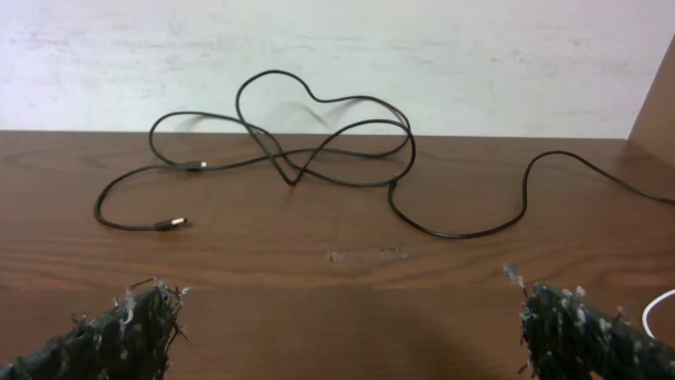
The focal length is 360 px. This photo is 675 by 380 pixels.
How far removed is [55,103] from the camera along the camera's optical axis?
22.78 inches

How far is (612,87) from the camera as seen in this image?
1.942ft

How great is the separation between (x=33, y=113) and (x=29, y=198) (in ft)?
0.806

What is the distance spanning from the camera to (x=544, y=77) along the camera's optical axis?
58.0cm

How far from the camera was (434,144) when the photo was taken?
594mm

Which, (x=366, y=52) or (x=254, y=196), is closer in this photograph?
(x=254, y=196)

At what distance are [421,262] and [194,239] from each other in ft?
0.765

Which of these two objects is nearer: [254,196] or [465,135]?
[254,196]

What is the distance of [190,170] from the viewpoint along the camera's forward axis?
0.498 metres

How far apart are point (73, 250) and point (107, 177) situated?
0.152 meters

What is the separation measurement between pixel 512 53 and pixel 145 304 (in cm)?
62.2

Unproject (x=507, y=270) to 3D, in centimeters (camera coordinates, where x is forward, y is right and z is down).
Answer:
(34.8, 16.6, 7.8)

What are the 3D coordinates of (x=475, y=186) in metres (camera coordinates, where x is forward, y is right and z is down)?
(0.484, 0.187, -0.005)

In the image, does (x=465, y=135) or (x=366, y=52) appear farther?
(x=465, y=135)

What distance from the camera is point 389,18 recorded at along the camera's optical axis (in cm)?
53.0

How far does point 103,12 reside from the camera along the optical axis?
0.514 metres

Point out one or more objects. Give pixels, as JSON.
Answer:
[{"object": "long thin black cable", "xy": [292, 178]}]

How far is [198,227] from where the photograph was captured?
0.392 m
